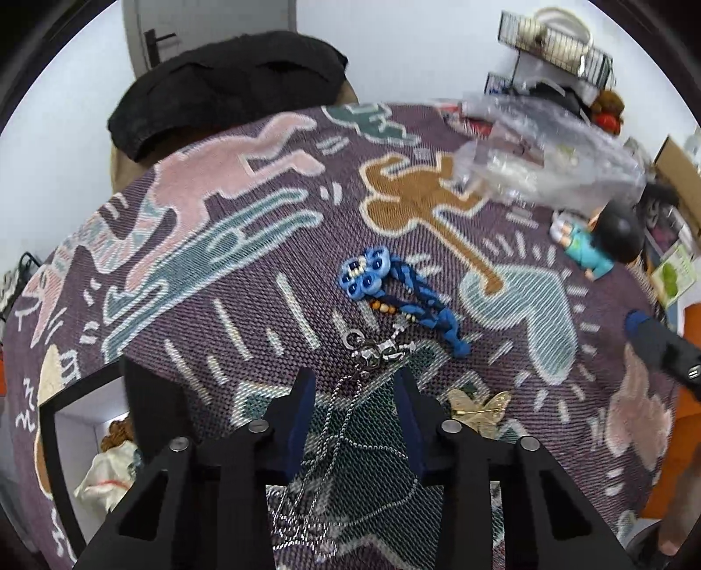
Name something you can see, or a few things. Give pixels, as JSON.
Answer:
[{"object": "silver chain", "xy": [345, 421]}, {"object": "black box", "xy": [83, 394]}, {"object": "blue bracelet", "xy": [403, 298]}]

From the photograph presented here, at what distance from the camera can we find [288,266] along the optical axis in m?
0.192

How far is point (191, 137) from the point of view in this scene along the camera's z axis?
0.351m

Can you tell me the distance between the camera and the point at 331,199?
0.230m

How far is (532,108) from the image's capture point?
0.753ft

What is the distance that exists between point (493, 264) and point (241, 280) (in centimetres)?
19.9

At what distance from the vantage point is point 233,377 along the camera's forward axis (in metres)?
0.150

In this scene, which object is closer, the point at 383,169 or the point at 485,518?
the point at 485,518

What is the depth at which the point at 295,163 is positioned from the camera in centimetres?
26.5

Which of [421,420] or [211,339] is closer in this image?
[421,420]

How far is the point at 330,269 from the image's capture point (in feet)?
0.629

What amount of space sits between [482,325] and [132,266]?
30.6 centimetres

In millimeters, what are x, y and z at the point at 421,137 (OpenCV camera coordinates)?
(95, -231, 311)

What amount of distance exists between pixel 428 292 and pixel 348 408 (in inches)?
3.58

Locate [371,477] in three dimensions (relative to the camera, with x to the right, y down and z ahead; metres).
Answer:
(0.010, 0.093, 0.124)

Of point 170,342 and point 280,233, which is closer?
point 170,342

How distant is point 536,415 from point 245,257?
0.240m

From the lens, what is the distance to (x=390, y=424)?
14.0 cm
